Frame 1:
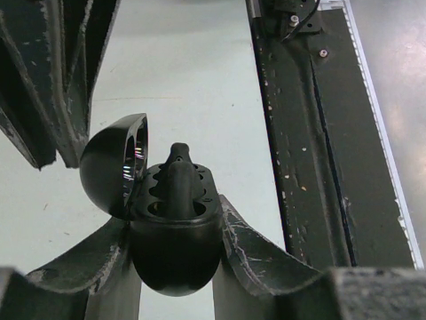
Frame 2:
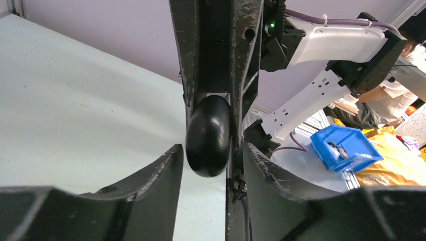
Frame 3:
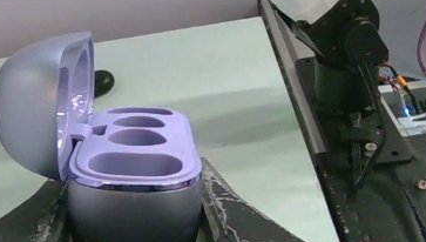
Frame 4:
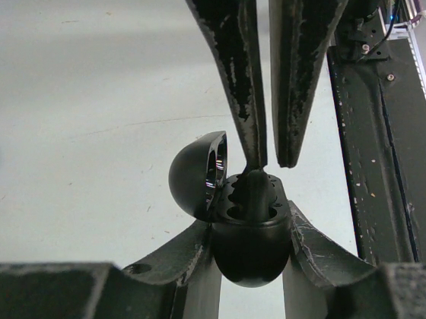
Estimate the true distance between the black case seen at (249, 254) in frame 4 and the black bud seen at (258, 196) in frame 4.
The black bud seen at (258, 196) in frame 4 lies at a distance from the black case seen at (249, 254) in frame 4 of about 17 mm.
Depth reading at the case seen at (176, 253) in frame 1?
The distance from the camera to the case seen at (176, 253) in frame 1 is 92 mm.
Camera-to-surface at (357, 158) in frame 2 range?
The surface at (357, 158) in frame 2 sits 775 mm from the camera.
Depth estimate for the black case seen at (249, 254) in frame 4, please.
The picture puts the black case seen at (249, 254) in frame 4 at a depth of 92 mm.
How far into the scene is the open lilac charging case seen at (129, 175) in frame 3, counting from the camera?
Looking through the camera, the open lilac charging case seen at (129, 175) in frame 3 is about 97 mm away.
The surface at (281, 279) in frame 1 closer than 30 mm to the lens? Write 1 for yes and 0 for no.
0
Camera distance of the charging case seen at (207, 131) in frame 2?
The charging case seen at (207, 131) in frame 2 sits 117 mm from the camera.
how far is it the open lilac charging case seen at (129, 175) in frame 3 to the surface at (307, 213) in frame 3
The Euclidean distance from the open lilac charging case seen at (129, 175) in frame 3 to the surface at (307, 213) in frame 3 measures 380 mm.
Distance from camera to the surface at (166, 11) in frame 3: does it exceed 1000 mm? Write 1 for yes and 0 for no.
0
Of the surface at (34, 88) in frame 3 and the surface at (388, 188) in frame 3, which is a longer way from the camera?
Of the surface at (34, 88) in frame 3 and the surface at (388, 188) in frame 3, the more distant from the viewpoint is the surface at (388, 188) in frame 3.
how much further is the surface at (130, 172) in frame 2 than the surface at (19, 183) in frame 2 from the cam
The front-to-back separation from the surface at (19, 183) in frame 2 back to the surface at (130, 172) in frame 2 is 100 mm.
